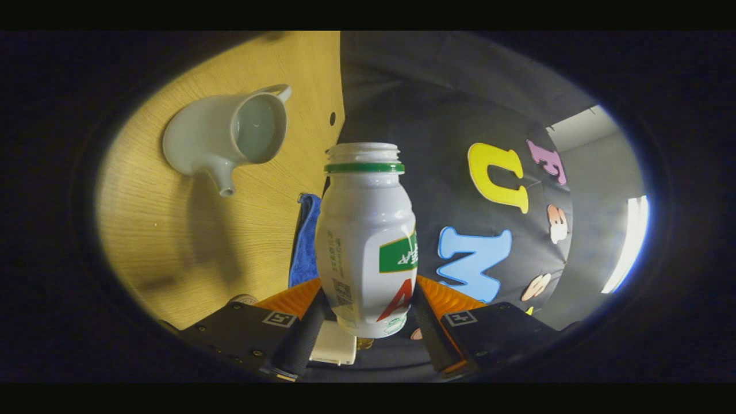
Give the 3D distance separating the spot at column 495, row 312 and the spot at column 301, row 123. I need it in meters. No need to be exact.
0.34 m.

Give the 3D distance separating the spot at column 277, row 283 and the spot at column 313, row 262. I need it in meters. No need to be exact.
0.10 m.

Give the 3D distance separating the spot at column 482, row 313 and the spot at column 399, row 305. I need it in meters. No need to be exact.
0.05 m.

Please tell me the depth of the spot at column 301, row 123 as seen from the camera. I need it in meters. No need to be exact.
0.25 m.

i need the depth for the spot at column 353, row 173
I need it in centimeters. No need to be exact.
8 cm.

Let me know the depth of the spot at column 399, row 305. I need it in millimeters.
107 mm.

